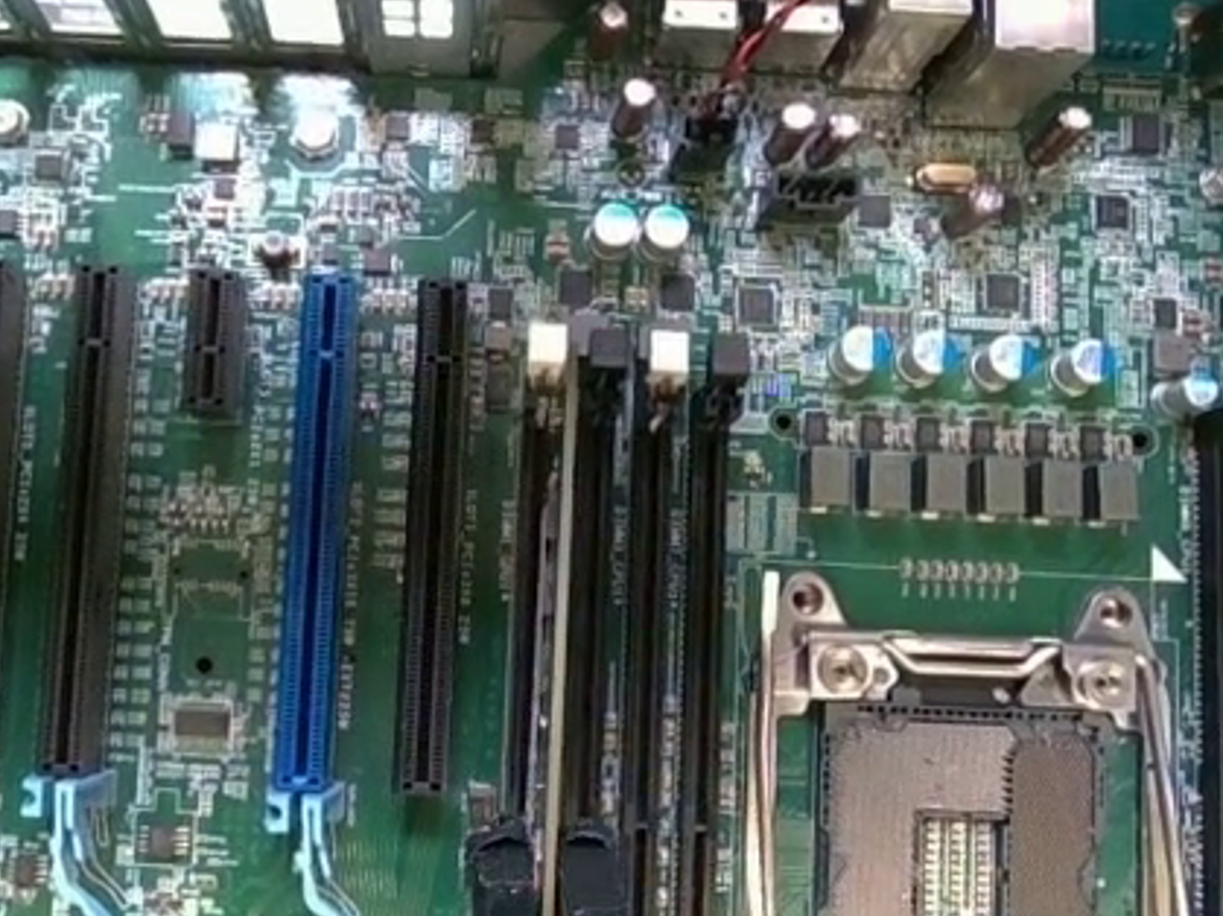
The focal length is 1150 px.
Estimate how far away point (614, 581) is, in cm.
20.5
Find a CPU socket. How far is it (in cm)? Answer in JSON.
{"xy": [950, 844], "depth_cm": 20.1}
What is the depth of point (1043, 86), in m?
0.198
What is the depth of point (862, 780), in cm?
20.1
